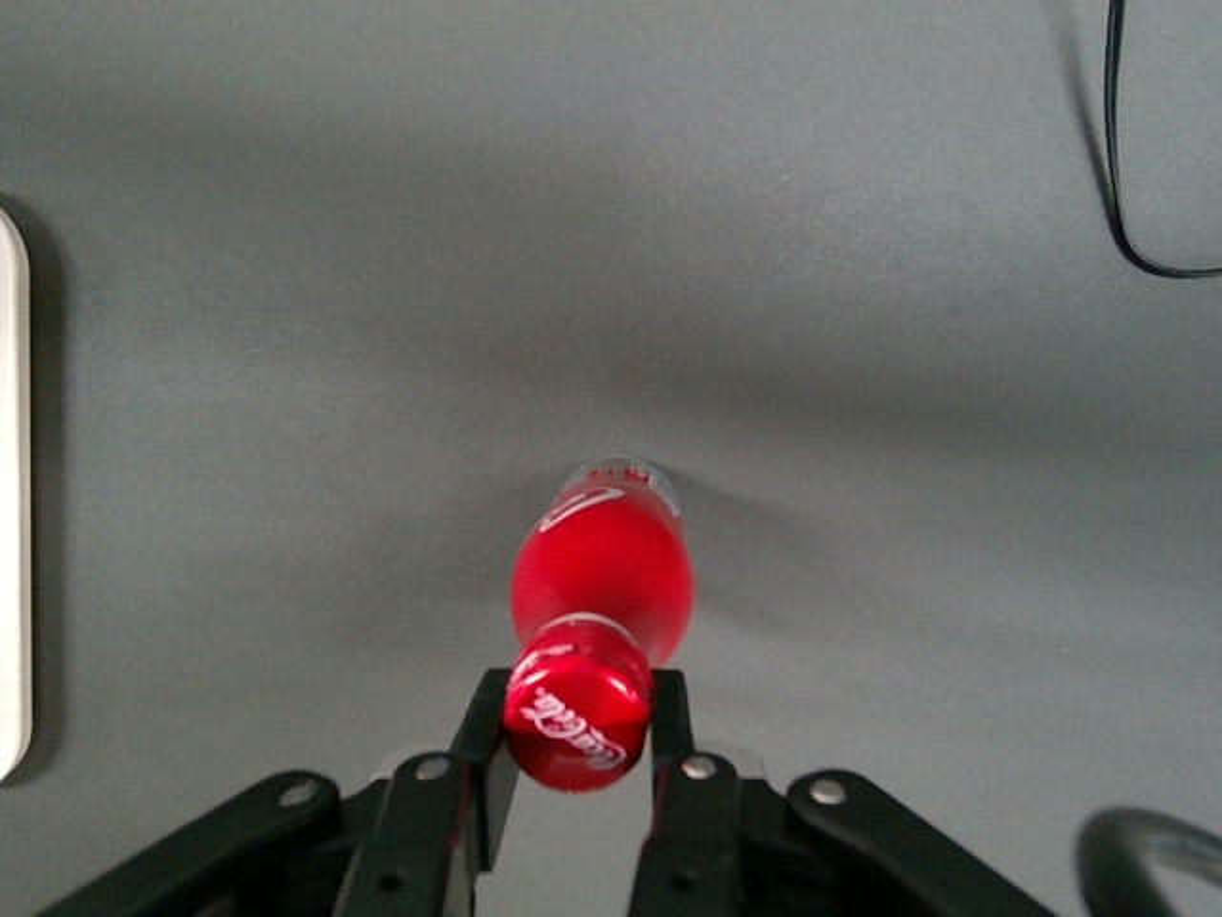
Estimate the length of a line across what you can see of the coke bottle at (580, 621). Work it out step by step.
Real span ≈ 4.3 cm
Endpoints: (514, 618), (684, 628)
Span in pixels = √((684 - 514)² + (628 - 618)²) = 170 px
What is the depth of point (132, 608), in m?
0.321
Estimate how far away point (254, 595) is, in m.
0.319
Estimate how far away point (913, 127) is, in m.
0.292
